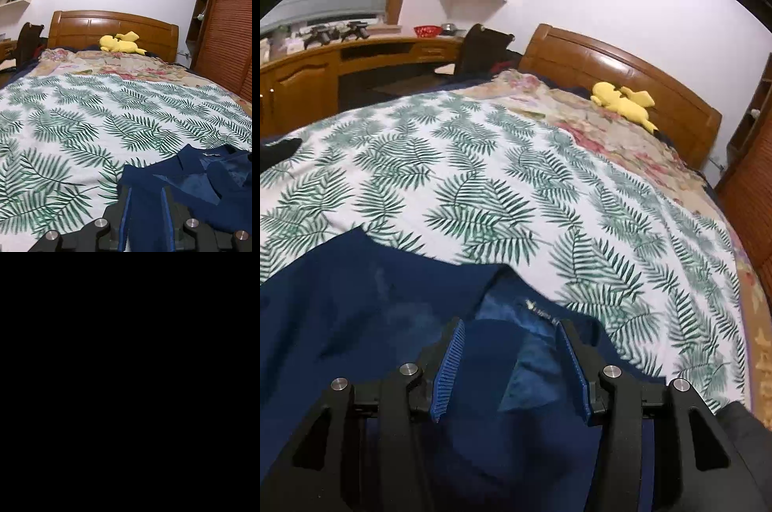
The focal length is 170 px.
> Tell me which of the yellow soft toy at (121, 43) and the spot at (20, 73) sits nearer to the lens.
spot at (20, 73)
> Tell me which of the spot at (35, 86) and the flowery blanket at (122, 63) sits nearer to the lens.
spot at (35, 86)
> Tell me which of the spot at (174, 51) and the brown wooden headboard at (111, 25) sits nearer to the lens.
brown wooden headboard at (111, 25)
